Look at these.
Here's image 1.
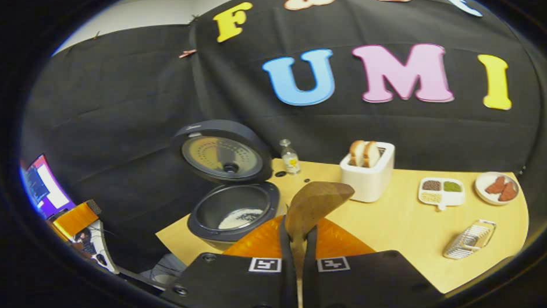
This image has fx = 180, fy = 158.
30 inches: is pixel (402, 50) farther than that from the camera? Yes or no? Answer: no
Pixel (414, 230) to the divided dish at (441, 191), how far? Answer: 9.0 inches
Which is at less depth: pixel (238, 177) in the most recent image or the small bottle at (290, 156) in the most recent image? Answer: pixel (238, 177) in the most recent image
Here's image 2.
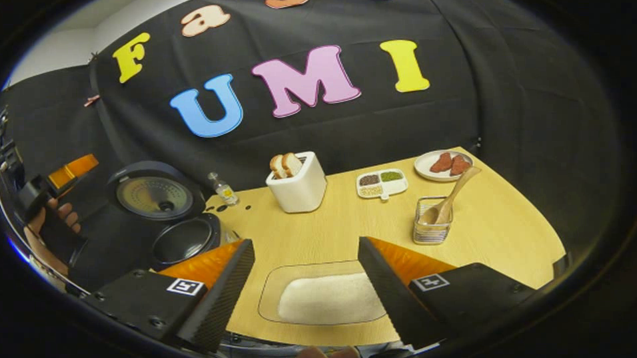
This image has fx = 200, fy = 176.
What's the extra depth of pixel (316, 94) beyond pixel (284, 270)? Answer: 10.5 inches
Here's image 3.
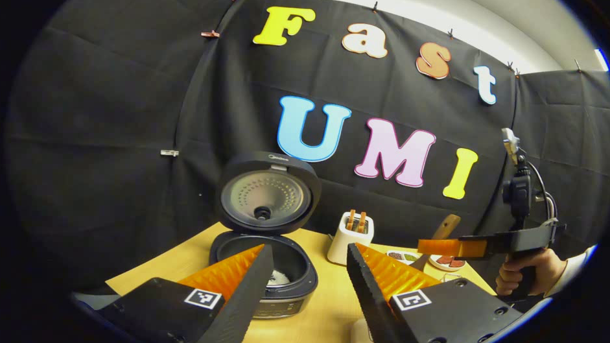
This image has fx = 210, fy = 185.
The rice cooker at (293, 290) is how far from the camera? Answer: 13.4 inches
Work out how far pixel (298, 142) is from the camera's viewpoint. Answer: 37.6 inches
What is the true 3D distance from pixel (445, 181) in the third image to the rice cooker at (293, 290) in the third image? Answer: 37.2 inches
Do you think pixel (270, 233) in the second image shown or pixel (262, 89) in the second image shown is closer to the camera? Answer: pixel (270, 233) in the second image shown
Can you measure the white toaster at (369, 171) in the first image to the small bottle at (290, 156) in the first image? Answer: 14.9 inches
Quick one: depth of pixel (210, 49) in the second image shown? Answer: 21.5 inches
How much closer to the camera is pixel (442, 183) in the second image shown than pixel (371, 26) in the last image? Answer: 10.7 inches
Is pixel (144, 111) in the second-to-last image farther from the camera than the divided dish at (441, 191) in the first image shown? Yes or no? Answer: yes
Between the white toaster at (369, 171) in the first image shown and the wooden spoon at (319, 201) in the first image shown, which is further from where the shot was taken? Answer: the white toaster
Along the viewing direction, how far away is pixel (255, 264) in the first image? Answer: 2.7 inches
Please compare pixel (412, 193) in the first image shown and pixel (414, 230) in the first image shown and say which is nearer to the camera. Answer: pixel (414, 230) in the first image shown
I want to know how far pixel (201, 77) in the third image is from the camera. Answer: 35.3 inches
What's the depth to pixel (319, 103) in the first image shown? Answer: 28.2 inches
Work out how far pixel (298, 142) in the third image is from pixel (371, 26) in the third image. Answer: 32.2 inches
